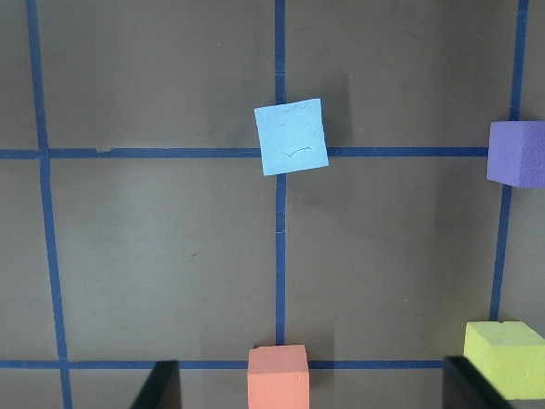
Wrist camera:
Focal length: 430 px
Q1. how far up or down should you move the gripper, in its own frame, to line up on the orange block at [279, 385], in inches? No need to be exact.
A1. down: 6

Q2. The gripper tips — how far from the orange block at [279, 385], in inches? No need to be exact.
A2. 11

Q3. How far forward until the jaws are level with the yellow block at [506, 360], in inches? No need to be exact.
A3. 10

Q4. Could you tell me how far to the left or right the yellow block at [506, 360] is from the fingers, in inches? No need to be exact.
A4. right: 8

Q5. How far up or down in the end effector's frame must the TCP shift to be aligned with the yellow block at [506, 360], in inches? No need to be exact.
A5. down: 4

